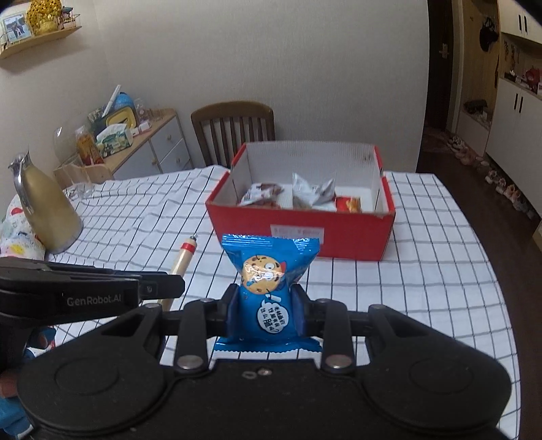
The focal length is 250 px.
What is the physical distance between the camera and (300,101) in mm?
1078

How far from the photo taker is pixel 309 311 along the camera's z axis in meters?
0.098

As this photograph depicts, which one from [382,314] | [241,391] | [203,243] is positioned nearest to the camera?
[241,391]

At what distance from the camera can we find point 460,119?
6.585 ft

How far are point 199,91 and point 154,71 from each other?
28.2 cm

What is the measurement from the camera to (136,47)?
2.959 feet

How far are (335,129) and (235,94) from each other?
52.1cm

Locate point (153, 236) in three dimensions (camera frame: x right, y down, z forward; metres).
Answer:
(-0.240, 0.012, 0.504)

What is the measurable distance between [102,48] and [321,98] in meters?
1.217

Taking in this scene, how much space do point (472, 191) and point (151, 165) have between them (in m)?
2.312

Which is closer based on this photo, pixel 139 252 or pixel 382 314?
pixel 382 314

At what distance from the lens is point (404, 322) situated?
0.075 meters

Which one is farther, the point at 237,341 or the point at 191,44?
the point at 191,44

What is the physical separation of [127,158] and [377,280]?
35.78 inches

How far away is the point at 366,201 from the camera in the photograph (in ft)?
1.620

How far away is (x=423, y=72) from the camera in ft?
2.760

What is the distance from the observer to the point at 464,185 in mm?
1642

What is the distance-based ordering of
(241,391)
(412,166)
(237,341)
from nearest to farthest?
(241,391), (237,341), (412,166)

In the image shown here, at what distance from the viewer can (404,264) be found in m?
0.371

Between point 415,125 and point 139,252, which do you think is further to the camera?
point 415,125

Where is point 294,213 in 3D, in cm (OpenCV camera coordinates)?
(3.9, -2.4, 34.3)

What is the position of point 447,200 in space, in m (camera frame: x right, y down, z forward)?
(0.411, -0.068, 0.460)

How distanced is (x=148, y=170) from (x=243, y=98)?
56.2 cm
